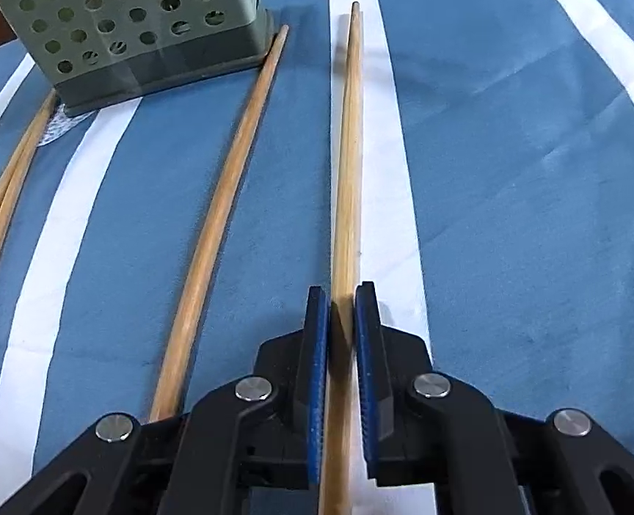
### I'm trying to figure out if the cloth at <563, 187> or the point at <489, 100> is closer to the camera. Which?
the cloth at <563, 187>

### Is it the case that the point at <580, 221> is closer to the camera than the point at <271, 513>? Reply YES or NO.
NO

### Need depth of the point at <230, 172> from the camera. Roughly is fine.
0.17 m

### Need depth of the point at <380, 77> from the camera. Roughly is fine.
0.19 m

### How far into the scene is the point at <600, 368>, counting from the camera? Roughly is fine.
0.11 m

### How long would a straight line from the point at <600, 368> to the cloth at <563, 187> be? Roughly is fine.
0.06 m

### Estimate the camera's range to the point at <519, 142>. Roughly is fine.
0.15 m

